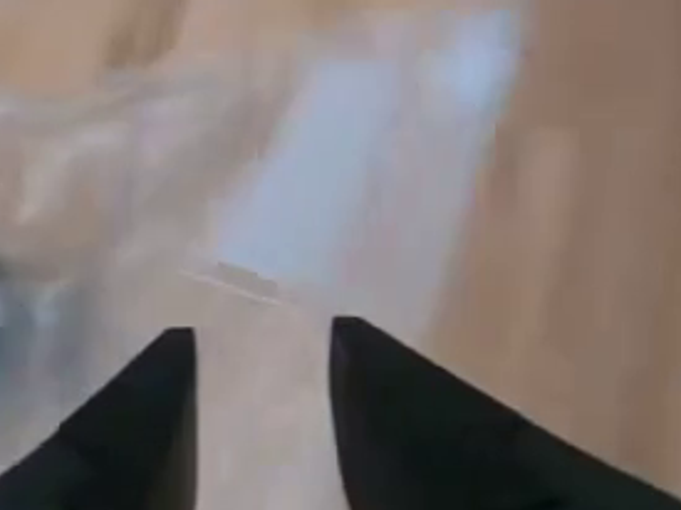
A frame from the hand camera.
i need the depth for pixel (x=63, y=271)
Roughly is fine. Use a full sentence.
The range from the camera to pixel (x=63, y=271) is 27cm.
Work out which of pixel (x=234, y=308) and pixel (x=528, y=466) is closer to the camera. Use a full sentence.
Measured from the camera, the closer of pixel (x=234, y=308) and pixel (x=528, y=466) is pixel (x=528, y=466).
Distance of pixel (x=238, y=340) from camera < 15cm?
No.
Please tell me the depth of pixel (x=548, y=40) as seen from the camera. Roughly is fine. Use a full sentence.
From where the picture was taken, pixel (x=548, y=40) is about 25cm away.
